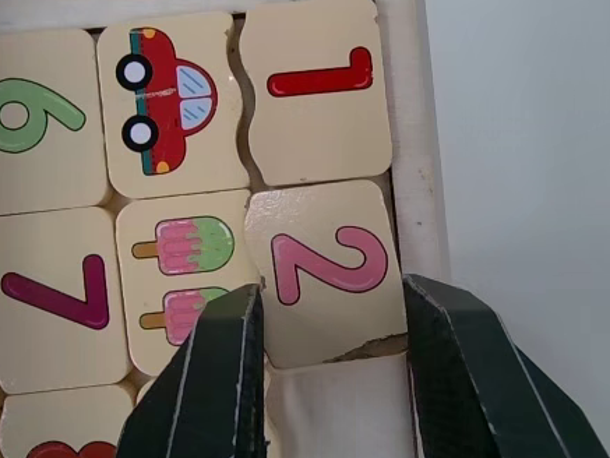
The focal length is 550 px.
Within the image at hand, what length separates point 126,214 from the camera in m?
0.109

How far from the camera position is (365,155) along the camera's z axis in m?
0.113

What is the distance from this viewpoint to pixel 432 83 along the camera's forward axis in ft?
0.389

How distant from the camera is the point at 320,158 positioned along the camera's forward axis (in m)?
0.112

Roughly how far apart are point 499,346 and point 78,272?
0.080m

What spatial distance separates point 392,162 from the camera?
0.377 ft

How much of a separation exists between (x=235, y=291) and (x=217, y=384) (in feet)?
0.101

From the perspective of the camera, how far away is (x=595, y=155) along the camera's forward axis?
12.2 cm

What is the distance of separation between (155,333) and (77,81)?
0.053 meters

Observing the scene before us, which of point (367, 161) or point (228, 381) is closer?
point (228, 381)

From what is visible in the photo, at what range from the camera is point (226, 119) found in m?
0.112

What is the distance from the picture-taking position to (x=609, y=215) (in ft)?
0.398

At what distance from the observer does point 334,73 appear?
0.113 metres

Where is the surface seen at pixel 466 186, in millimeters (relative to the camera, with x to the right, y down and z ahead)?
(34, -9, 119)

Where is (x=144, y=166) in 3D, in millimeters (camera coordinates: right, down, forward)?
(-33, -12, 110)

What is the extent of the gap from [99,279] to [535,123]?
0.319 feet

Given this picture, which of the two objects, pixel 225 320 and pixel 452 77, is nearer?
pixel 225 320

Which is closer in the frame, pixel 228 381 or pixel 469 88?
pixel 228 381

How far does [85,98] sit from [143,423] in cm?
7.2

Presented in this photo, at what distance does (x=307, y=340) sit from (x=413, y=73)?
0.196 feet

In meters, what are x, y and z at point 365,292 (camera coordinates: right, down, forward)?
(0.011, 0.012, 0.104)
